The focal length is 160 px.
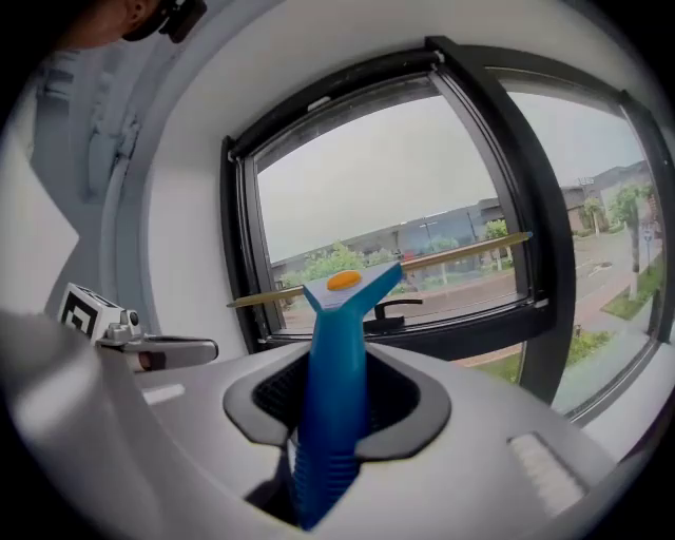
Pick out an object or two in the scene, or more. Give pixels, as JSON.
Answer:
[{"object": "handle", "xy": [332, 358]}]

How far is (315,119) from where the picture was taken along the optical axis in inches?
17.75

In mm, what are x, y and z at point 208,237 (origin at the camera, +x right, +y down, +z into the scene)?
(-444, -97, 446)

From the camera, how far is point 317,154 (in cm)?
47.4

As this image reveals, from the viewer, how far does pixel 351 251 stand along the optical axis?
47.6cm

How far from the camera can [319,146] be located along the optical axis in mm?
468

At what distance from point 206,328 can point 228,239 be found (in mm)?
302

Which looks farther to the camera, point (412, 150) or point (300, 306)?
point (300, 306)

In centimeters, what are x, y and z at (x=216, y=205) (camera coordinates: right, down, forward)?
(-44.8, -22.4, 47.7)

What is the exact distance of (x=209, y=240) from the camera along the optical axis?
44.8cm

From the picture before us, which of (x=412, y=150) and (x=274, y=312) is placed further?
(x=274, y=312)

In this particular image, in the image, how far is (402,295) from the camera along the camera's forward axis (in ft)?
1.394

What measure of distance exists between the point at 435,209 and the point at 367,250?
0.726ft

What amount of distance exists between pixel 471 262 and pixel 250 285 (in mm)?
685

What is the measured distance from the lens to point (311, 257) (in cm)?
52.4

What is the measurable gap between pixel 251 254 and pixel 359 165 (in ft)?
1.527

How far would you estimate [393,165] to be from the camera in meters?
0.403
